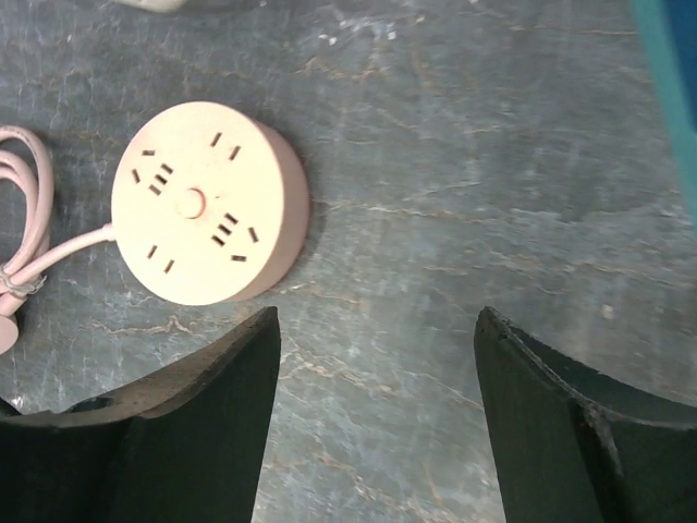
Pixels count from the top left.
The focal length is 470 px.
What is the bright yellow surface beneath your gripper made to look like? It's dark grey, with a marble-like pattern.
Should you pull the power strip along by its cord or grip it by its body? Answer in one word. Body
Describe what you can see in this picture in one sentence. A round, pale pink power strip with a coiled cord sits on a dark grey, marble-patterned surface, with two dark gripper fingers in the foreground and a blue-green edge at the upper right.
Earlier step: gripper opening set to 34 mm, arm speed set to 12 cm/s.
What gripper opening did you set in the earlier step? 34 mm
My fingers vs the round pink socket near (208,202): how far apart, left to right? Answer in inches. Left 3.2 in.
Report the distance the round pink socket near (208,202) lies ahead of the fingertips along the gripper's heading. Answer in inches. Approximately 3.3 in.
